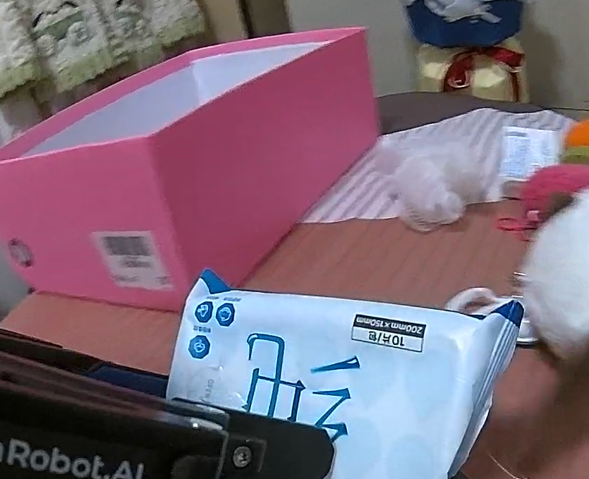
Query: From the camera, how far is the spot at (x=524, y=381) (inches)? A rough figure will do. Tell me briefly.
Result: Somewhere near 8 inches.
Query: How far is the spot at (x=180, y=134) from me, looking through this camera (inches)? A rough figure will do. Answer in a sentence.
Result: I'd estimate 10 inches.
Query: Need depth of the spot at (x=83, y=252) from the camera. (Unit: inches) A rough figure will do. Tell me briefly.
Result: Approximately 12 inches.
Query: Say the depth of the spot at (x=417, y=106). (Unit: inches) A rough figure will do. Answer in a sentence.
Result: The depth is 23 inches.
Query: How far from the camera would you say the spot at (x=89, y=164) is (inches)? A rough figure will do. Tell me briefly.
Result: 10 inches, roughly.
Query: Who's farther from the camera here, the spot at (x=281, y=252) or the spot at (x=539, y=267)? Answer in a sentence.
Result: The spot at (x=281, y=252) is more distant.
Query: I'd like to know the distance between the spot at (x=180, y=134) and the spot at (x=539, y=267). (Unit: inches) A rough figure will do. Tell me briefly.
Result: 7 inches
